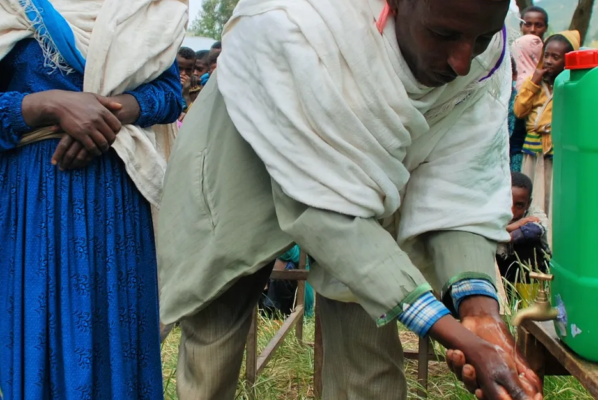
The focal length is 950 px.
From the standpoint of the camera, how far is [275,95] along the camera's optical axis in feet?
5.98

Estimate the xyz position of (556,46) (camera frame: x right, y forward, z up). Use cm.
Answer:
(140, 523, 84)

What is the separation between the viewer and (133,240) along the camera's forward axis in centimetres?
235

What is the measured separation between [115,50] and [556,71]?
12.1 ft

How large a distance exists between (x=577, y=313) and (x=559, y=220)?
0.20 meters

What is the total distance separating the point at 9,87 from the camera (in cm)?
231

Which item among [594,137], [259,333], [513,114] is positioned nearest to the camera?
[594,137]

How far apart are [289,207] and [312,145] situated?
152mm

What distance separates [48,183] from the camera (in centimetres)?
225

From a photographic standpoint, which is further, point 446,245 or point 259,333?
point 259,333

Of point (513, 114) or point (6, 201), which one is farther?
point (513, 114)

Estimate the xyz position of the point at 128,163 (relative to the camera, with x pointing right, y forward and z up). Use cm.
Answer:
(-41, 228, 9)

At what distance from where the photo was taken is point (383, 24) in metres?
1.86

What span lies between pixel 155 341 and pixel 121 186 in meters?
0.41

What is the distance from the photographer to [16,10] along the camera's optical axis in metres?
2.20

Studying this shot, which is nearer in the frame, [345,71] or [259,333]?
[345,71]

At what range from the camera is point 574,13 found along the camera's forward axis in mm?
17720

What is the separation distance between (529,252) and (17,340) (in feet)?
10.6

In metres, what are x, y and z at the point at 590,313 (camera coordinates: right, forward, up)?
(0.53, 1.80, -0.21)

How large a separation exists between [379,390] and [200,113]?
730 mm

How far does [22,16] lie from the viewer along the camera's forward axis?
2.21 m

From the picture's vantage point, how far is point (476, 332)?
1.78 metres

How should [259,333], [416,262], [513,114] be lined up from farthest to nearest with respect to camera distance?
[513,114] → [259,333] → [416,262]
